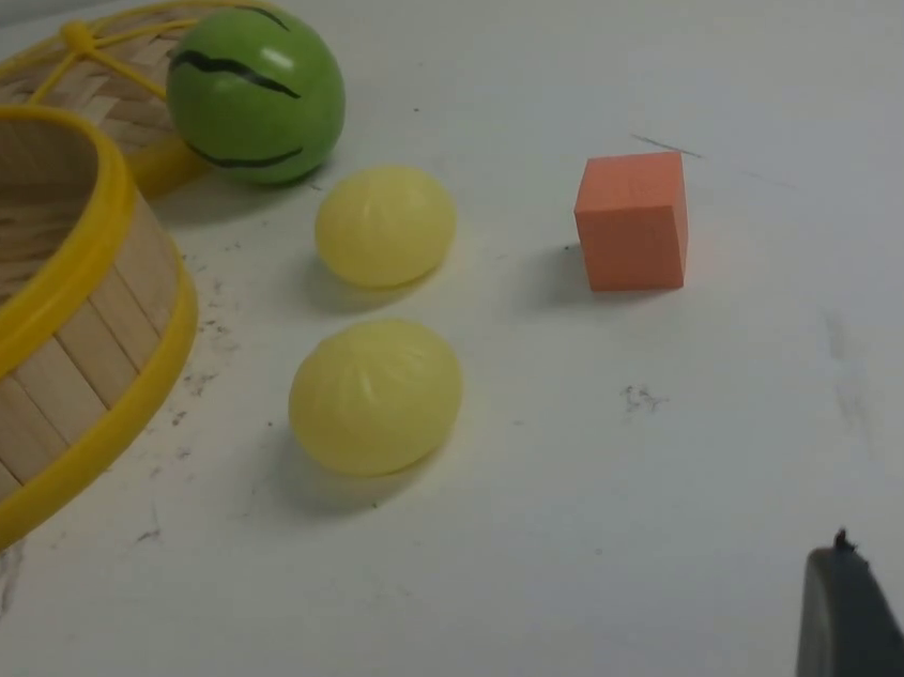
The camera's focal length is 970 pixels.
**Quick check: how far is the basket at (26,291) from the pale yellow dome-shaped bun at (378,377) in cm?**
11.6 cm

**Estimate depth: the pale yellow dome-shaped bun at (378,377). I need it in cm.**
29.0 cm

